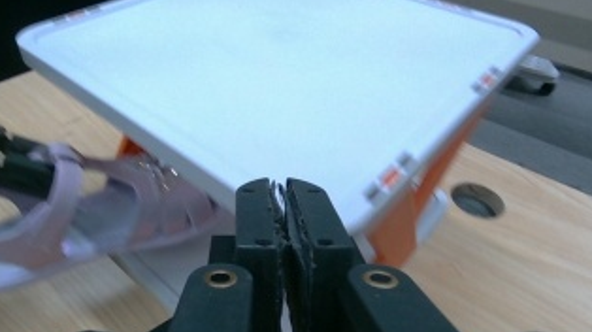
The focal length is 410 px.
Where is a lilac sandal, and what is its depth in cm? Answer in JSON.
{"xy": [149, 210], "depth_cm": 26.5}
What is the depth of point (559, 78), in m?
1.740
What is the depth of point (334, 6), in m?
0.300
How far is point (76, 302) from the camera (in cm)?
31.0
